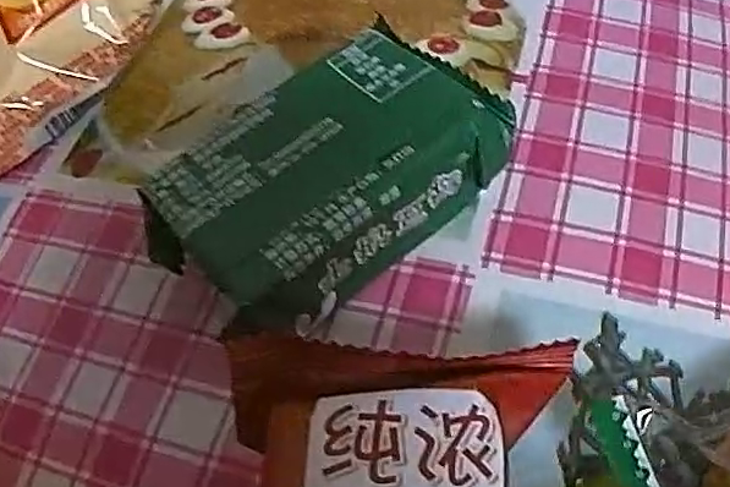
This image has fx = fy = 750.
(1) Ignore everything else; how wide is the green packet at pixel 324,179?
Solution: I'd say 4.6 cm.
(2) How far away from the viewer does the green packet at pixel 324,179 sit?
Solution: About 14.5 cm from the camera.
